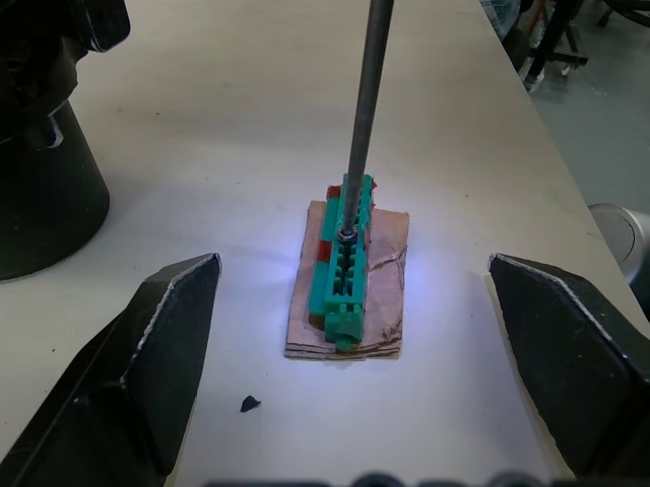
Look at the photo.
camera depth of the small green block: 9.3 cm
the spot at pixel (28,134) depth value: 8.2 cm
